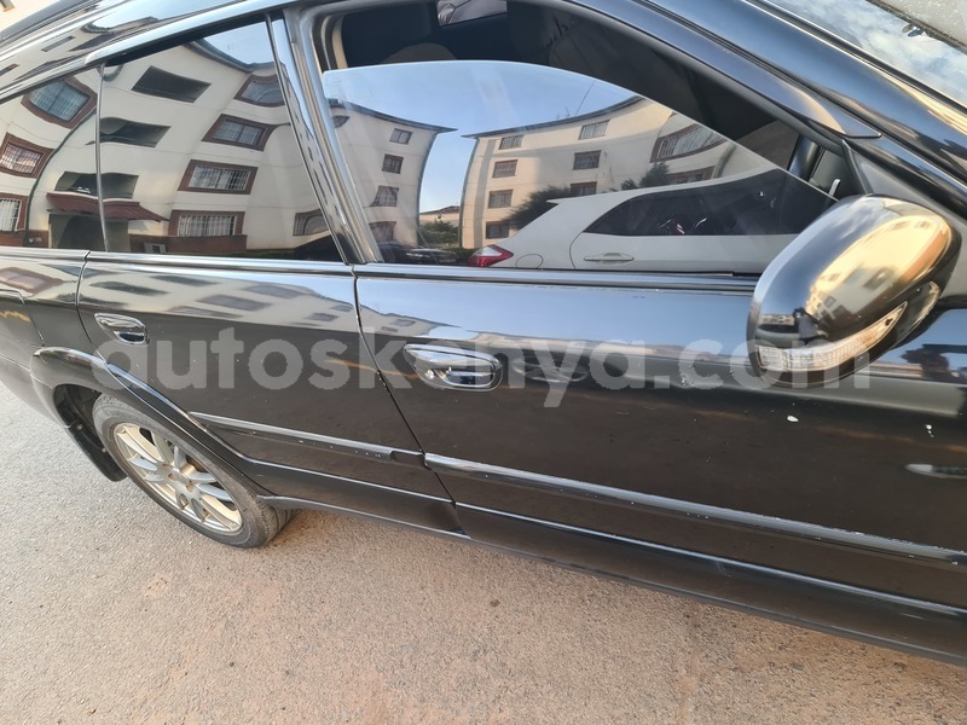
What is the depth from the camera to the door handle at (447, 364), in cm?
113.6
